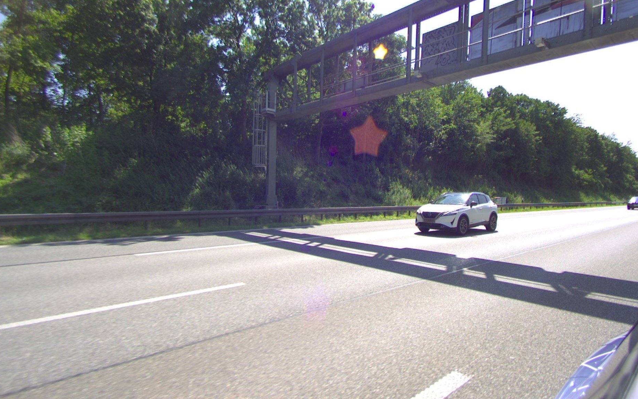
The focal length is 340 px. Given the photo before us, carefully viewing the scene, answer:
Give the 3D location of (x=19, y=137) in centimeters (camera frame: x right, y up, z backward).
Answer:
(-1409, 281, -1603)

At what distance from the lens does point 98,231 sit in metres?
13.4

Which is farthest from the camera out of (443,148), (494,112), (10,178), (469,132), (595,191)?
(595,191)

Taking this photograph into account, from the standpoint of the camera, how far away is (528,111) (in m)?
60.2

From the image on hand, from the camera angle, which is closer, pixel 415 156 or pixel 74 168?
pixel 74 168

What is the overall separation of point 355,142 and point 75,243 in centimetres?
3153

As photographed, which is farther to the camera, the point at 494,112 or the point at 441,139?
the point at 494,112

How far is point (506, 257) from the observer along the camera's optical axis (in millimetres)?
8193

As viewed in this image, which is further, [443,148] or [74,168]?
[443,148]

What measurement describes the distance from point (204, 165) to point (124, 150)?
162 inches

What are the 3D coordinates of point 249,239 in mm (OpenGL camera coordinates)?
(-2232, -1239, -11008)

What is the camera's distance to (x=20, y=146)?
1471cm

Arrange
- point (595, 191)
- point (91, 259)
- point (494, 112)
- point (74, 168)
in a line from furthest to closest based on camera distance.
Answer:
point (595, 191) > point (494, 112) > point (74, 168) > point (91, 259)

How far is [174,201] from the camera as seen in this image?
53.9ft

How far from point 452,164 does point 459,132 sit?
4325 mm

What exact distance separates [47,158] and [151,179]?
4.43 meters

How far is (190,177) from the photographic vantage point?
18389 mm

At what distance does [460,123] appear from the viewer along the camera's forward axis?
40.8 m

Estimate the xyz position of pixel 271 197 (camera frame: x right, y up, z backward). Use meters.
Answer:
(-2.80, 0.12, -19.96)

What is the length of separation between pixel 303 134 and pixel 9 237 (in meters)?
26.1

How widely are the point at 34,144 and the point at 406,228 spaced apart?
17.8 meters

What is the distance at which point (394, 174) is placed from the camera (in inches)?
1259

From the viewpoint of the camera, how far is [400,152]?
40584 mm
